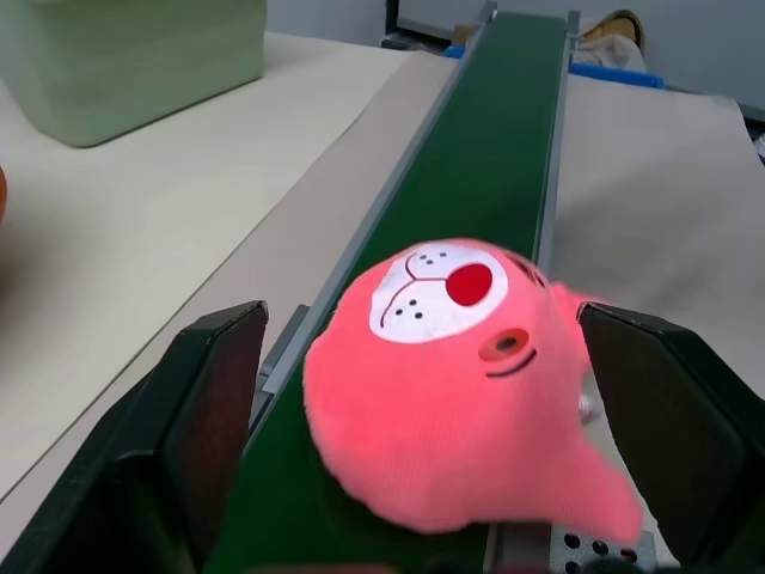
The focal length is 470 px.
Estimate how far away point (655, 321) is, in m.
0.083
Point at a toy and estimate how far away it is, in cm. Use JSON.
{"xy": [461, 383], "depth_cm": 13.0}
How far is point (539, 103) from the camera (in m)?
0.352
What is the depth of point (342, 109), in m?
0.487
